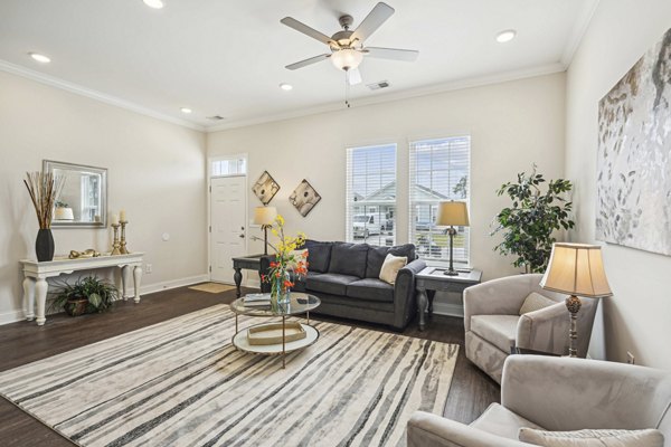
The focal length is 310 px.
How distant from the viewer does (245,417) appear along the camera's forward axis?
1982mm

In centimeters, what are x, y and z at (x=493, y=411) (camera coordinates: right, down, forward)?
(67, 80, 134)

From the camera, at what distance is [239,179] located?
19.0 ft

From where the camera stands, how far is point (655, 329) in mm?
1510

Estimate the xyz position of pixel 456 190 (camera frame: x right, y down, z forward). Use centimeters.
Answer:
(156, -43, 406)

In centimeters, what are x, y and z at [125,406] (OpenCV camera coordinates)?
(-139, 121, 209)

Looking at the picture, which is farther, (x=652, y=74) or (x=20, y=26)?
(x=20, y=26)

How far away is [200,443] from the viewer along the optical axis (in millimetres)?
1754

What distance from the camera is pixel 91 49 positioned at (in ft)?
10.7

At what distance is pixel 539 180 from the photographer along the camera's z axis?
3.25 metres

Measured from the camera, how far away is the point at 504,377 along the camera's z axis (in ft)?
4.61

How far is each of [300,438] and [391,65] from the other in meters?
3.59

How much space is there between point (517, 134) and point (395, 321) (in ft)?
8.58

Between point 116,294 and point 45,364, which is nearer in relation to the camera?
point 45,364

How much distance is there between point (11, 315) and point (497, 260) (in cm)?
585

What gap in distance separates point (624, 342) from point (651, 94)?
54.8 inches

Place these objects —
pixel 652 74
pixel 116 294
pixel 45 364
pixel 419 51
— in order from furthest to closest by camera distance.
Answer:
pixel 116 294 → pixel 419 51 → pixel 45 364 → pixel 652 74

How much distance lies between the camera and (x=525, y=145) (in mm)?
3697

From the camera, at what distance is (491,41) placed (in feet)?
10.1

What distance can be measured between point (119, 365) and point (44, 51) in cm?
333

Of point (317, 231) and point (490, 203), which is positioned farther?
point (317, 231)

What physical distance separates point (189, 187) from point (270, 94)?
2555 mm

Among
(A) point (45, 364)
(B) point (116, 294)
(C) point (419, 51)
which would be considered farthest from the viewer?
(B) point (116, 294)
